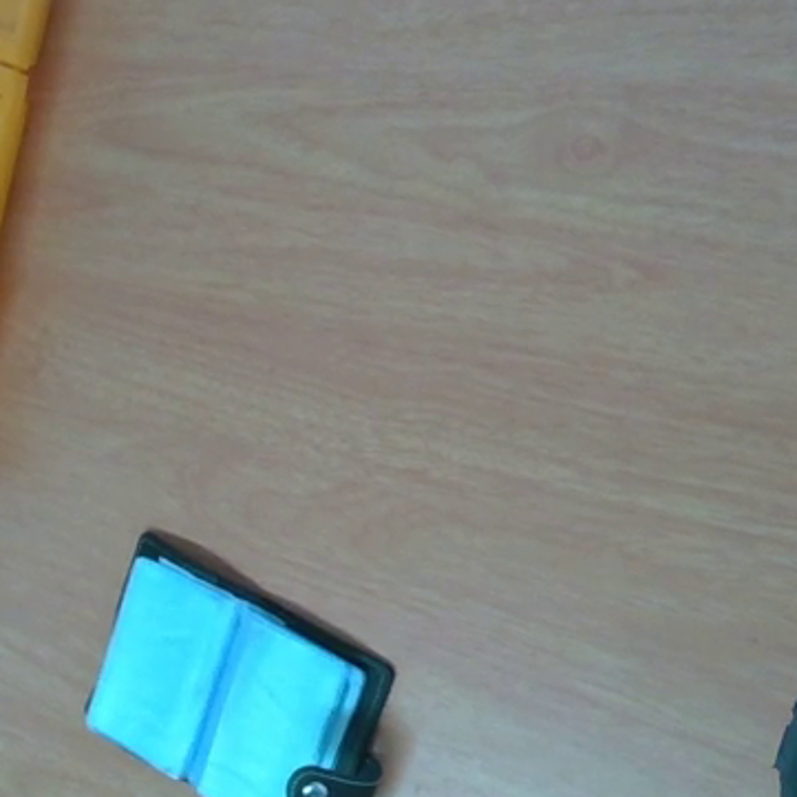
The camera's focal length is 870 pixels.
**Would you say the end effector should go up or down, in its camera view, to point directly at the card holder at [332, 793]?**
down

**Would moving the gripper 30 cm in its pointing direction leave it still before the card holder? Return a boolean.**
false

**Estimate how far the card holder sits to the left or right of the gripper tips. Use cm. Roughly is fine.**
2 cm to the left

